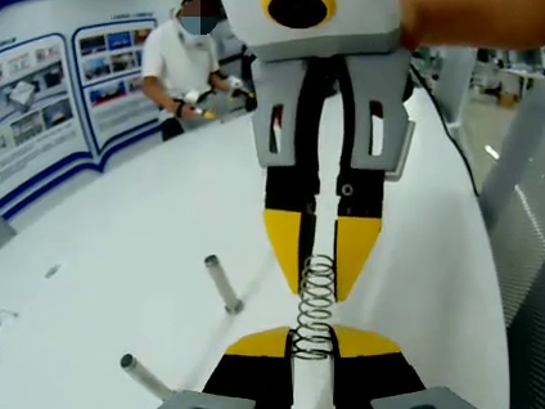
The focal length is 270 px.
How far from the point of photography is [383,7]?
8.0cm

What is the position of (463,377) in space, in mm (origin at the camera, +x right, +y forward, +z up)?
(118, 116, -114)

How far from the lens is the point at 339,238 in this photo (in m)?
0.123

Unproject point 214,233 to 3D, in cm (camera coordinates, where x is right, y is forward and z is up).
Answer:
(-7.8, 35.7, -3.8)

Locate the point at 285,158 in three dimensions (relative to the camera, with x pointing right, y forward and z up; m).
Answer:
(0.007, 0.135, 0.023)

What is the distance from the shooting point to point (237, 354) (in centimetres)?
8.3

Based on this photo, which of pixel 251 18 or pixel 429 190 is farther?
pixel 429 190

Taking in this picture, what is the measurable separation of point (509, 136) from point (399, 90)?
9.90 inches

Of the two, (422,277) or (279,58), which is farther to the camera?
(422,277)

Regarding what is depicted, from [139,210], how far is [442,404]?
554 millimetres

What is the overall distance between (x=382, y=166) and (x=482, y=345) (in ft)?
0.495

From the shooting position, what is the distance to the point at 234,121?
1.210 m

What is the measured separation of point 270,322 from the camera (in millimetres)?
209

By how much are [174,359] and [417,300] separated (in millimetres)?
204

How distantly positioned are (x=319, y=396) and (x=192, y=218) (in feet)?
1.071

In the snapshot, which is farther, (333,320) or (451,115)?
(451,115)

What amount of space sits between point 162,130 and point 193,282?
1.388m

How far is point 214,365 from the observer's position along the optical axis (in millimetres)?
180

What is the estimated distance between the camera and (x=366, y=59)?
0.114 m

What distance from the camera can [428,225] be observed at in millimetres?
263

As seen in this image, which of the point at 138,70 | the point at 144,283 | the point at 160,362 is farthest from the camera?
the point at 138,70

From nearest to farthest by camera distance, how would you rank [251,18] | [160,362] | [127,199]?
[251,18]
[160,362]
[127,199]

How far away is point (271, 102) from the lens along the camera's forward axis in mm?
137
